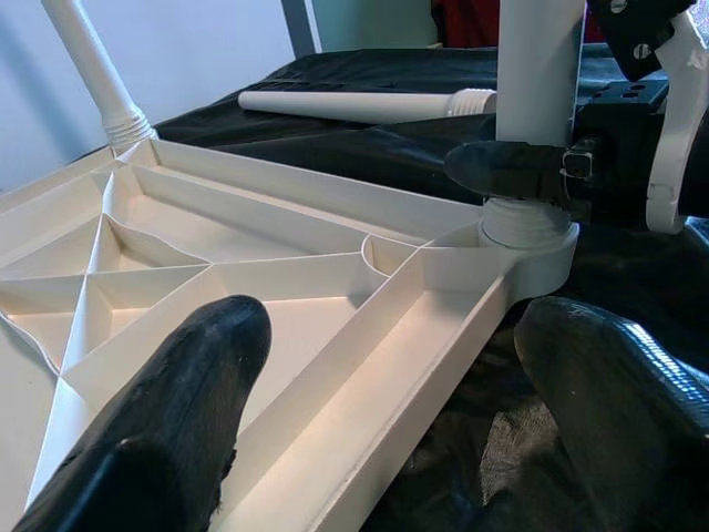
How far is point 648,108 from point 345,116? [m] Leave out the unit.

0.327

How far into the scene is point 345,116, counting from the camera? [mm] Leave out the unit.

455

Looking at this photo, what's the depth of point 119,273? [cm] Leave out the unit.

25.6

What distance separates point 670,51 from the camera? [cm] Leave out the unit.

15.6

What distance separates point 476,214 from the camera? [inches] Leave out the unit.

9.5

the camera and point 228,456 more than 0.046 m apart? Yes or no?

yes

